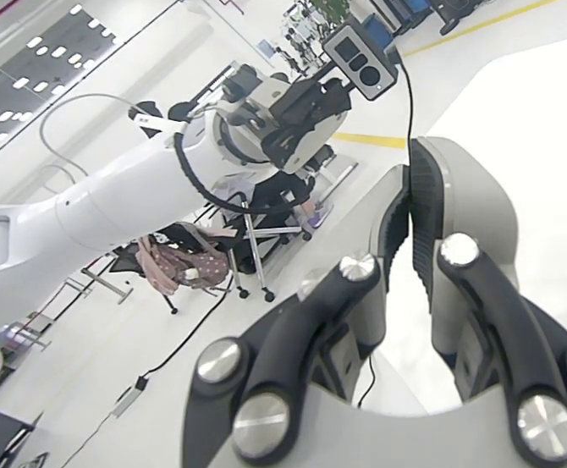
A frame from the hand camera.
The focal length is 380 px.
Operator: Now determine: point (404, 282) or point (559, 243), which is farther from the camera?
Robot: Point (404, 282).
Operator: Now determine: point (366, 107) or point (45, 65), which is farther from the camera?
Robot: Point (45, 65).
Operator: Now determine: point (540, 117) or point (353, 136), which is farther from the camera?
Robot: Point (353, 136).
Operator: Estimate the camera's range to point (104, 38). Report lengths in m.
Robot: 6.58 meters.
